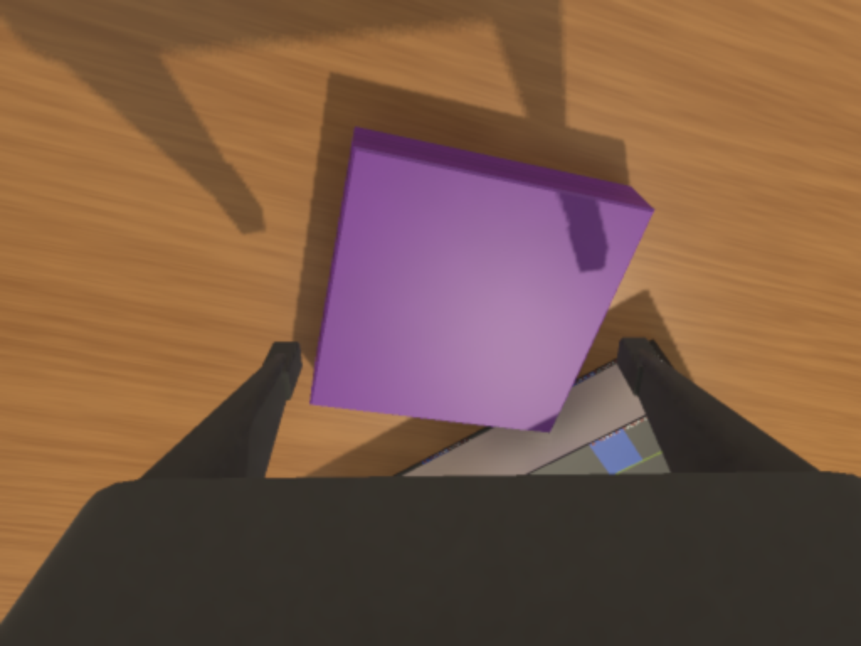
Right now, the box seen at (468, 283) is 2.4 cm from the gripper tips.
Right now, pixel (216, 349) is 9.7 cm from the gripper tips.
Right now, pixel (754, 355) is 14.2 cm from the gripper tips.
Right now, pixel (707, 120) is 10.8 cm from the gripper tips.
